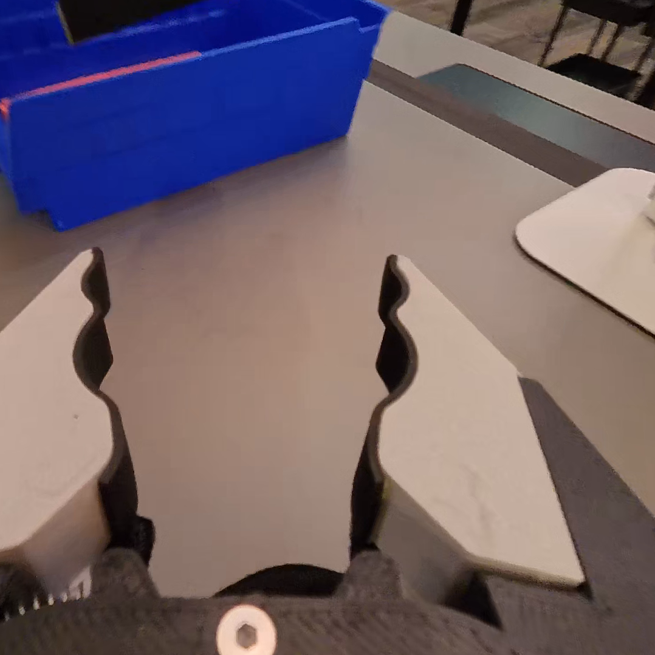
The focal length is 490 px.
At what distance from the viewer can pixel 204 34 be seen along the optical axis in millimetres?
472

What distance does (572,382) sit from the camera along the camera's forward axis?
0.293m

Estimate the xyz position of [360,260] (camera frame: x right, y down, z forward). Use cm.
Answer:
(1.9, -4.7, 33.6)

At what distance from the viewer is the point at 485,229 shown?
0.373 meters

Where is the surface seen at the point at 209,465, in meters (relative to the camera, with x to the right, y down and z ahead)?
(-0.058, 0.065, 0.230)

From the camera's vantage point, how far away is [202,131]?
0.330m

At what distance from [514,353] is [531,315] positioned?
0.036 meters

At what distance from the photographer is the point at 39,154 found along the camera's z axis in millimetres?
263

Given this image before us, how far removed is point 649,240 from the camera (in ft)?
1.236

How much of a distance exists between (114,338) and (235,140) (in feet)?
0.594

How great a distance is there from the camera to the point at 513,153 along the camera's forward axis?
1.462ft

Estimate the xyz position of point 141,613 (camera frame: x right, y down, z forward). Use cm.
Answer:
(-2.0, 3.0, 5.0)

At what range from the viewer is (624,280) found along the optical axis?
34.7 centimetres

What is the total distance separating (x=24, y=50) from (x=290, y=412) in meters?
0.396

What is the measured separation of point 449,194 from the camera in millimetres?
398
